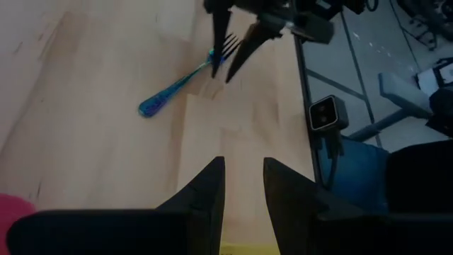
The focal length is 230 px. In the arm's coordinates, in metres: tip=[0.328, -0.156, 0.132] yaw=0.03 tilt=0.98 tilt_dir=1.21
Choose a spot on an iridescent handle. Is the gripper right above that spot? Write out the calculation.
Iridescent handle: pixel (150, 107)
Spot straight below the gripper: (166, 214)
Offset right in the picture ≈ -0.035 m
Offset up in the picture ≈ 0.104 m
Picture right, in the arm's axes = (cos(yaw), sin(yaw)) = (cos(0.03), sin(0.03)) = (1.000, 0.030)
Picture up, in the arm's axes = (-sin(yaw), cos(yaw)) = (-0.030, 1.000)
Move = offset right * picture right + offset up * picture up = -0.035 * (1.000, 0.030) + 0.104 * (-0.030, 1.000) = (-0.038, 0.103) m
Goal = tip + move = (0.328, -0.156) + (-0.038, 0.103) = (0.290, -0.053) m
Length of the move = sqrt((-0.038)^2 + 0.103^2) = 0.110 m
Lined up (within 0.02 m)? 0.110 >= 0.02, so no
